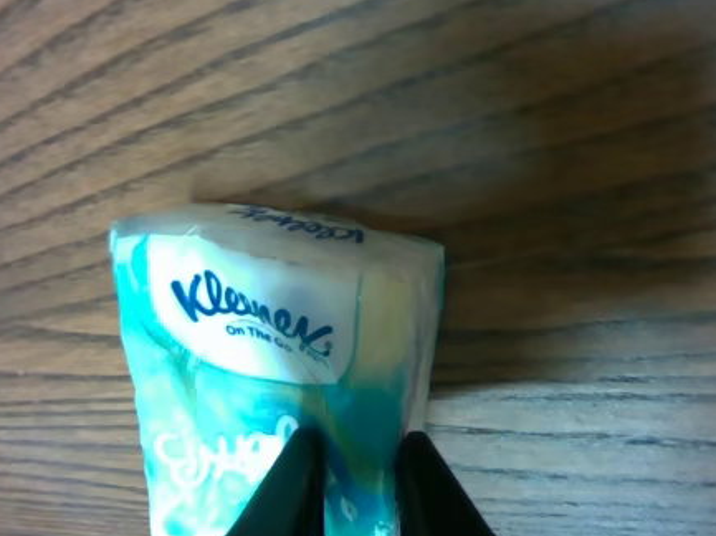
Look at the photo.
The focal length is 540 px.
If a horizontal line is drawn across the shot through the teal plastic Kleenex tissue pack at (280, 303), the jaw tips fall below it.
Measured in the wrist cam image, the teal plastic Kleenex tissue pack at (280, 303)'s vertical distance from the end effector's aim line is 3 cm up.
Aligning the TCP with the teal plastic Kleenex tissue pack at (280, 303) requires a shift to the left.
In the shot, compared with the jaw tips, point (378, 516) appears lower.
